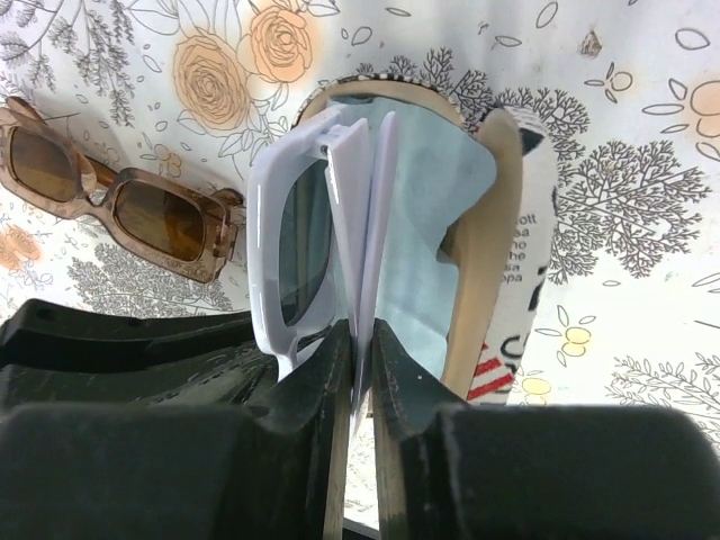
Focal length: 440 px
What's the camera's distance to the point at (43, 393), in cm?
13.8 cm.
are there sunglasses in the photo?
yes, on the left
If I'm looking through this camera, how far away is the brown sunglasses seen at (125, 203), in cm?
21.4 cm.
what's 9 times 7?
9 times 7 is 63.
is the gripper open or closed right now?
nearly closed
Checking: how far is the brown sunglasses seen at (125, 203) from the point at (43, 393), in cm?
10.6 cm.
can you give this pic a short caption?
gripper at work over a floral surface
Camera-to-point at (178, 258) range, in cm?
21.5 cm.
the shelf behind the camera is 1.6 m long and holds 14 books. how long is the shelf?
the shelf is 1.6 m long.
